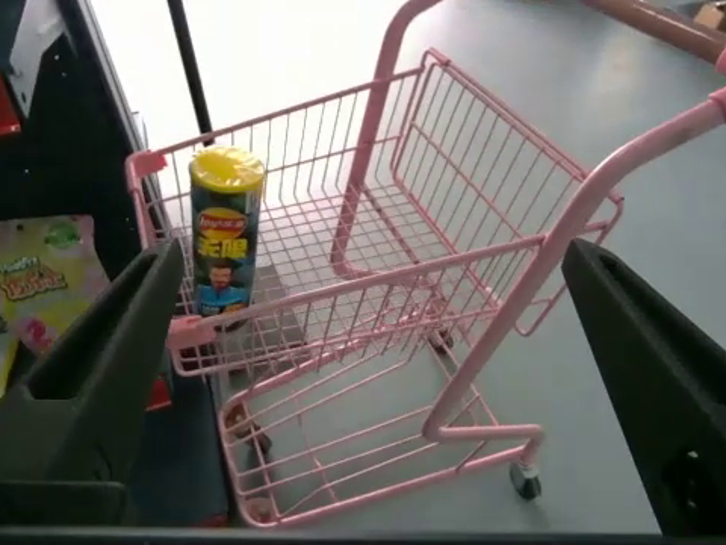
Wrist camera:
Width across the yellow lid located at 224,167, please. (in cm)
I'd say 6.5 cm.

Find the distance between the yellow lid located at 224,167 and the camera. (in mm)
The depth is 453 mm.

